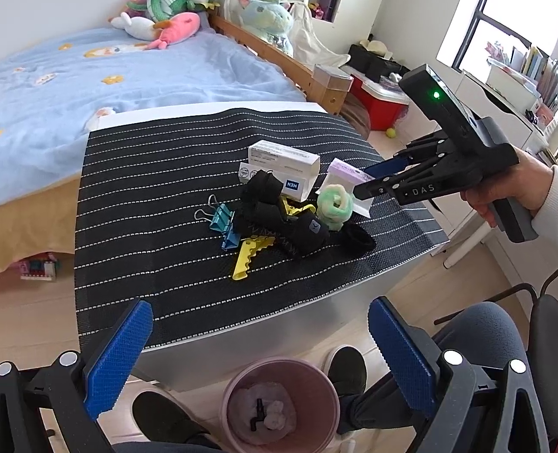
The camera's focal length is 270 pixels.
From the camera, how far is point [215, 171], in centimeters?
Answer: 28.4 cm
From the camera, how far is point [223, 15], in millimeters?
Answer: 951 mm
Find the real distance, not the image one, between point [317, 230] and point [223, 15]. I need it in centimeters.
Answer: 126.5 cm
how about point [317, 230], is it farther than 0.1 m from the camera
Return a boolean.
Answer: True
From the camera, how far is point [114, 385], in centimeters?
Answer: 6.6 cm
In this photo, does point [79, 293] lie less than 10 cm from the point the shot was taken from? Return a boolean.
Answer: False
